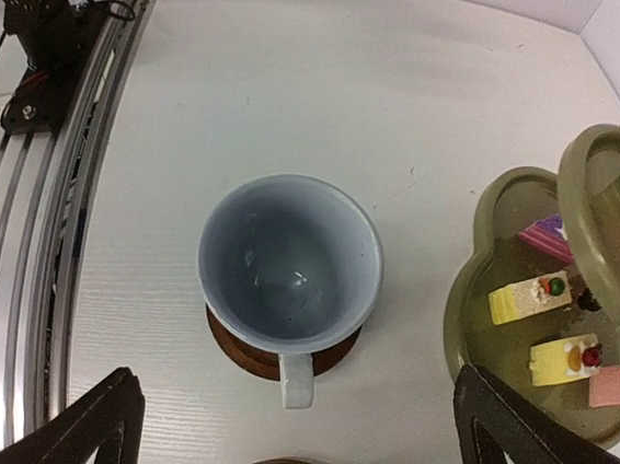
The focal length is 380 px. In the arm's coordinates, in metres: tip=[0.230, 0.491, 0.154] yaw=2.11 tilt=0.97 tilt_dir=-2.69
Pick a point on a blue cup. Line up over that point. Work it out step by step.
Blue cup: pixel (290, 250)
Spot straight below the gripper: (270, 392)
Error right in the image ≈ 0.009 m
Error up in the image ≈ 0.085 m
Image right, in the arm's axes = (cos(yaw), sin(yaw)) = (cos(2.11), sin(2.11)) = (-0.513, 0.858)
Image up, in the arm's axes = (-sin(yaw), cos(yaw)) = (-0.858, -0.513)
Move = error right * image right + error up * image up = 0.009 * (-0.513, 0.858) + 0.085 * (-0.858, -0.513) = (-0.078, -0.036) m
New position = tip + move = (0.230, 0.491) + (-0.078, -0.036) = (0.152, 0.455) m
Length of the move = sqrt((-0.078)^2 + (-0.036)^2) = 0.086 m
Lined up before moving (within 0.02 m)? 0.086 >= 0.02, so no
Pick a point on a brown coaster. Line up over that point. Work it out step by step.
Brown coaster: pixel (259, 362)
Spot straight below the gripper: (270, 392)
Error right in the image ≈ -0.009 m
Error up in the image ≈ 0.020 m
Image right, in the arm's axes = (cos(yaw), sin(yaw)) = (cos(2.11), sin(2.11)) = (-0.513, 0.858)
Image up, in the arm's axes = (-sin(yaw), cos(yaw)) = (-0.858, -0.513)
Move = error right * image right + error up * image up = -0.009 * (-0.513, 0.858) + 0.020 * (-0.858, -0.513) = (-0.013, -0.018) m
New position = tip + move = (0.230, 0.491) + (-0.013, -0.018) = (0.217, 0.473) m
Length of the move = sqrt((-0.013)^2 + (-0.018)^2) = 0.022 m
Lined up before moving (within 0.02 m)? 0.022 >= 0.02, so no
